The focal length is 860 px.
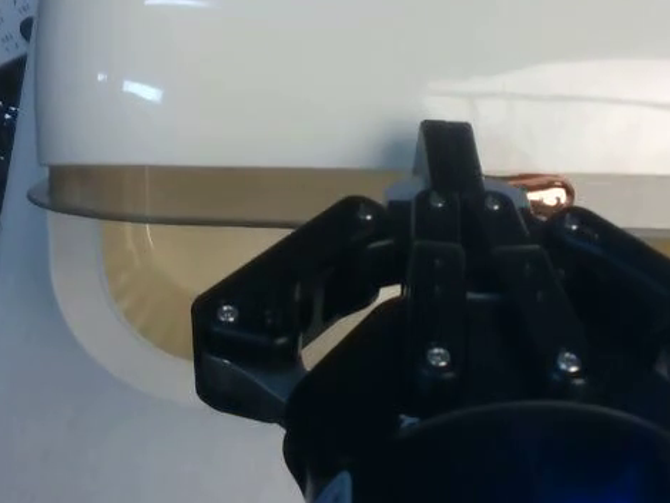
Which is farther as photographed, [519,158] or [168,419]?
[168,419]

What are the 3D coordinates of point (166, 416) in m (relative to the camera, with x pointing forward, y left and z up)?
(0.555, 0.109, -0.107)

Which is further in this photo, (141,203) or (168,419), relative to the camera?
(168,419)

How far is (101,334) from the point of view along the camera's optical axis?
39.7 centimetres

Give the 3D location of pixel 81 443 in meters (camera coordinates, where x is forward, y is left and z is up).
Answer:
(0.556, 0.164, -0.125)

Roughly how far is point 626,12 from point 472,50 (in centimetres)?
4.7

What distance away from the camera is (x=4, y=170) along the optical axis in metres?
1.309

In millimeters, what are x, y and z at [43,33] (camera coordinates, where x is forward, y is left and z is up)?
(282, 94, 70)

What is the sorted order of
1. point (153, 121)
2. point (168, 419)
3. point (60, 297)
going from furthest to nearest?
1. point (168, 419)
2. point (60, 297)
3. point (153, 121)

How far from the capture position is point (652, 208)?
0.275 metres

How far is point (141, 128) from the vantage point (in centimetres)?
26.7

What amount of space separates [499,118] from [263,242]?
0.279 metres

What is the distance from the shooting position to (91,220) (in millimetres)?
391

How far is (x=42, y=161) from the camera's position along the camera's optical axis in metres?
0.288

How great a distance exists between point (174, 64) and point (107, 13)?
0.082ft

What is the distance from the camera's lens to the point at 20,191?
526 mm

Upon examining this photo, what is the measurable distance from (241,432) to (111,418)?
3.31 inches

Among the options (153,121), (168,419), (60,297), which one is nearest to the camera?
(153,121)

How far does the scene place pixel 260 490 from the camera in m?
0.566

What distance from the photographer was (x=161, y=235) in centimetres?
53.0

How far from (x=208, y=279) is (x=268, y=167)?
0.276 m

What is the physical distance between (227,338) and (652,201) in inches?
6.64

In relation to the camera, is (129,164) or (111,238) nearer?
(129,164)
